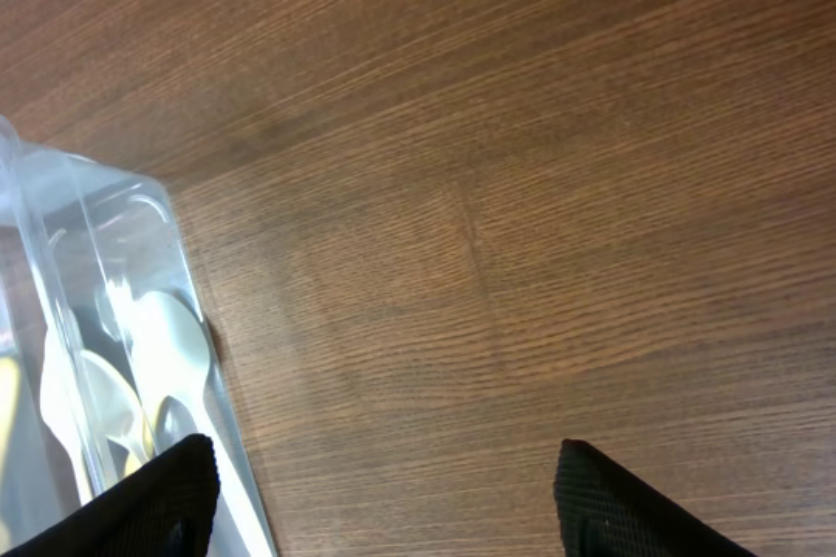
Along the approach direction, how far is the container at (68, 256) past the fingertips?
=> Roughly 21.4 centimeters ahead of the tips.
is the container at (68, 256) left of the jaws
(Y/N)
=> Y.
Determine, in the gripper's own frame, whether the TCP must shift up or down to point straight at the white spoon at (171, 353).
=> You'd move down.
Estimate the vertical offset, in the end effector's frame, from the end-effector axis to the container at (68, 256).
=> Go 4.6 centimeters down.
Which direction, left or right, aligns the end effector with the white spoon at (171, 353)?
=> Left for the white spoon at (171, 353).
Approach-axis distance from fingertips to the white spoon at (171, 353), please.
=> Approx. 16.6 centimeters.
